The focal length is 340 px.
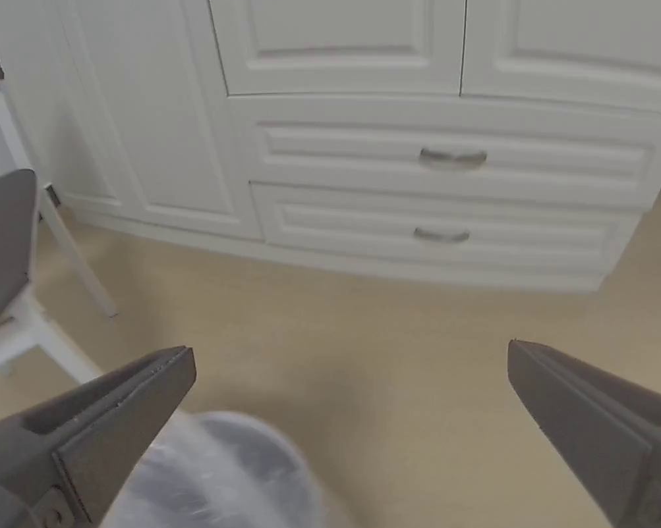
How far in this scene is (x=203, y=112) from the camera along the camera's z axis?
587 millimetres

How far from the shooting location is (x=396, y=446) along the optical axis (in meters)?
0.563

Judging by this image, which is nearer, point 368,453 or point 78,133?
point 368,453

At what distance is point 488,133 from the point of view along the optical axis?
1.557ft

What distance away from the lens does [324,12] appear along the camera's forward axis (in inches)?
15.92

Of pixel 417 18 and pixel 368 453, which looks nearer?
pixel 417 18

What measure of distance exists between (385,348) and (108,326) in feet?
2.137

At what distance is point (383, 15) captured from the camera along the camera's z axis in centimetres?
39.0

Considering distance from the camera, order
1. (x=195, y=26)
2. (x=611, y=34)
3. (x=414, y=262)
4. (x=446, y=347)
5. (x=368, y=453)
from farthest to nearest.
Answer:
(x=414, y=262) > (x=446, y=347) > (x=368, y=453) > (x=195, y=26) > (x=611, y=34)

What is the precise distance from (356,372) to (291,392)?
0.128m

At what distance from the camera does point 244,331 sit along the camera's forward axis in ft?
2.467

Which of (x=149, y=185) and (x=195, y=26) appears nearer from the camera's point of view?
(x=195, y=26)

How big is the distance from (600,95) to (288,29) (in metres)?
0.494

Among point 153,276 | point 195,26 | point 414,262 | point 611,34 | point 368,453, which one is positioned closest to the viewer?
point 611,34

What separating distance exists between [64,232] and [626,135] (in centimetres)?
105.1

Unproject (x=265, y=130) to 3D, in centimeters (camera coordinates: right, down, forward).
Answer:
(-11.8, -23.6, 57.6)

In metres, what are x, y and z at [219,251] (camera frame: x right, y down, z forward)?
(-0.304, -0.026, 0.926)

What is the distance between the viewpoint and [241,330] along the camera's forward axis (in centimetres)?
75.5

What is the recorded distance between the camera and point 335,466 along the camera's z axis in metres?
0.552

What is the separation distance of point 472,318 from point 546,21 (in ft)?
1.905

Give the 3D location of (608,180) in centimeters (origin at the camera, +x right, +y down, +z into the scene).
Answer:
(47.8, -11.8, 47.0)

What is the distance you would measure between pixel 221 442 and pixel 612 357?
0.726m

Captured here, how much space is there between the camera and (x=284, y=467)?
371mm
